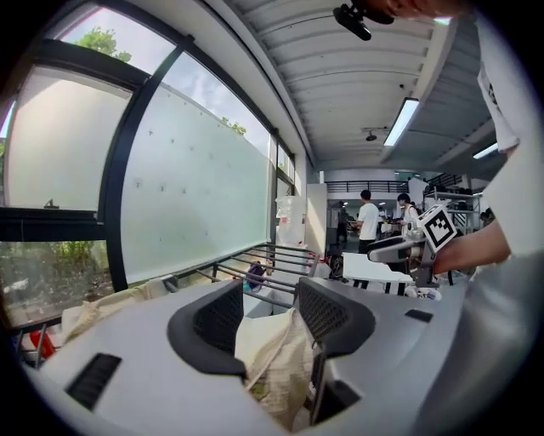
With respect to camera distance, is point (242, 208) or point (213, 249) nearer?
point (213, 249)

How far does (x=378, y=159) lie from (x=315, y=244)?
9.204ft

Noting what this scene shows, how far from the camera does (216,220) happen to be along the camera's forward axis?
1.015 meters

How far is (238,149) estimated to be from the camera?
3.913 feet

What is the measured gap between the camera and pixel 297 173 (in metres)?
2.597

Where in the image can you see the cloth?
(272, 366)

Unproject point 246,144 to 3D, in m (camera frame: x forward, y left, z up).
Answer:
(1.293, 0.267, 0.814)

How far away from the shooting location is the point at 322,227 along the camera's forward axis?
235.7 cm

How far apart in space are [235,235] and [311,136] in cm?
248.0

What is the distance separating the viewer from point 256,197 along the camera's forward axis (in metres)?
1.550

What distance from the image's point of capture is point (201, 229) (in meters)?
0.886

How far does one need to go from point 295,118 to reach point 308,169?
1275mm

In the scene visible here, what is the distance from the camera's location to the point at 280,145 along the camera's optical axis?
215.3cm

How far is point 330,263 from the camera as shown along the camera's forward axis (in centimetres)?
225.2

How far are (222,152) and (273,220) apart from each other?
1140 millimetres

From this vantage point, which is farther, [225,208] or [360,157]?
[360,157]

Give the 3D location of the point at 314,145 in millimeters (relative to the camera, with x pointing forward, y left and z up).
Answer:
(2649, -1016, 1681)

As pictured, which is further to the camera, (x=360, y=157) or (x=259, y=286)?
(x=360, y=157)
